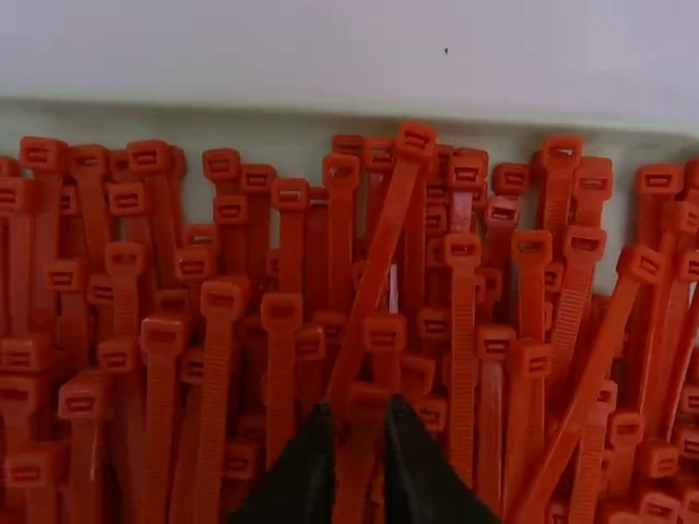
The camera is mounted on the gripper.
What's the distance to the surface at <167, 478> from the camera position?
roughly 99 mm
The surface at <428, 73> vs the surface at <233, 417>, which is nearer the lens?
the surface at <233, 417>
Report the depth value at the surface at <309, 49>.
roughly 123 mm
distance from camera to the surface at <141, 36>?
roughly 120 mm
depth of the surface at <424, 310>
roughly 107 mm
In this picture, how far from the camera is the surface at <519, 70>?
roughly 126 mm
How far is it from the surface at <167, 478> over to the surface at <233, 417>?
roughly 20 mm
